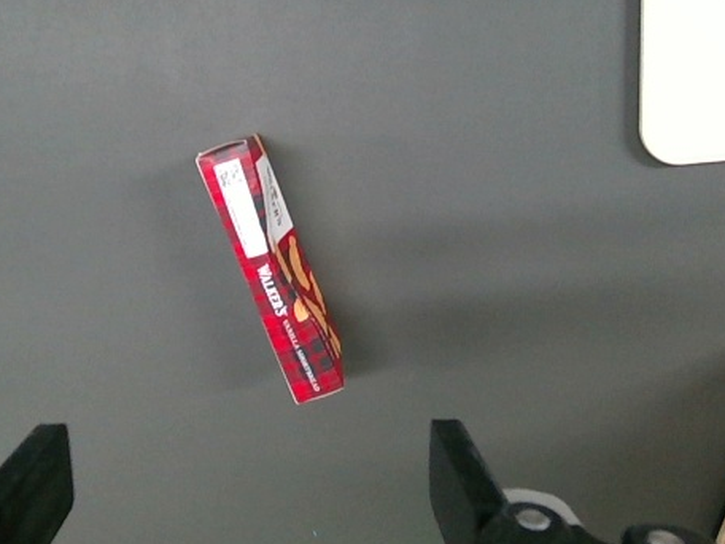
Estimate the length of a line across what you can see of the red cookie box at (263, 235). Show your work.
Physical size ≈ 21.8 cm
Opposite edges: (225, 143), (329, 394)
Apparent size = √((329 − 225)² + (394 − 143)²) = 272 px
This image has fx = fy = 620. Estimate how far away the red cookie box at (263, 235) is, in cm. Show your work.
Distance = focal length × physical size / apparent size = 620 × 21.8 / 272 = 49.7 cm
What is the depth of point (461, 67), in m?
0.53
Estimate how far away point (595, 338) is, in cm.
57.2
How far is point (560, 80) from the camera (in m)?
0.53
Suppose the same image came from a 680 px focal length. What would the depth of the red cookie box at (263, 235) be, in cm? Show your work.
Distance = focal length × physical size / apparent size = 680 × 21.8 / 272 = 54.5 cm
